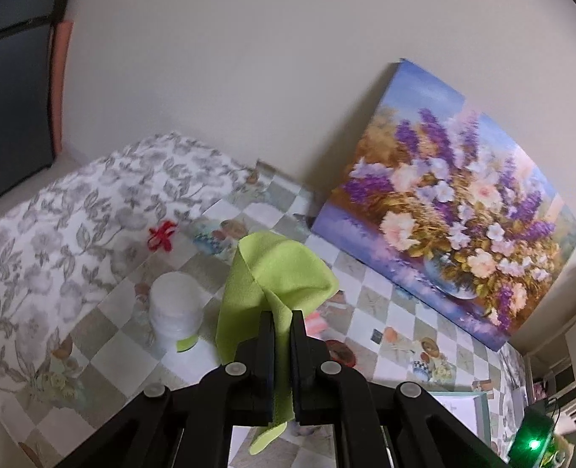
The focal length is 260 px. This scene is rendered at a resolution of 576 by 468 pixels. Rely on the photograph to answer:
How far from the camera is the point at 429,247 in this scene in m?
0.454

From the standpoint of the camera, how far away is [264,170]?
0.555m

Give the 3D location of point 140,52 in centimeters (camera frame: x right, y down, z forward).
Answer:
(-44.9, -58.3, 56.7)

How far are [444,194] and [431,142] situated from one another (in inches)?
3.93

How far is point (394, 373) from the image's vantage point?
0.345 meters

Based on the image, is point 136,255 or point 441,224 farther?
point 441,224

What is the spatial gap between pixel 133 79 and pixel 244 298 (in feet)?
2.888

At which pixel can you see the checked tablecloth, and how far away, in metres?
(384, 300), 0.452 metres

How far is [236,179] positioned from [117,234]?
0.951 feet

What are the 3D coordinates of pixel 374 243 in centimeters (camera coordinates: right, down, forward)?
(16.9, 1.8, 48.5)

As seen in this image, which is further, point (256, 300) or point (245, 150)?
point (245, 150)

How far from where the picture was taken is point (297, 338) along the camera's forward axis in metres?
0.095

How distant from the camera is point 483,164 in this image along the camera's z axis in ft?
1.228

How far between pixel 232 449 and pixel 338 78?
0.630 metres

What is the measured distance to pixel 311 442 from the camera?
237 millimetres

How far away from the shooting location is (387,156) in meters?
0.431

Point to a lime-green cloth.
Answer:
(279, 274)

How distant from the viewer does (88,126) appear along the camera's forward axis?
32.15 inches
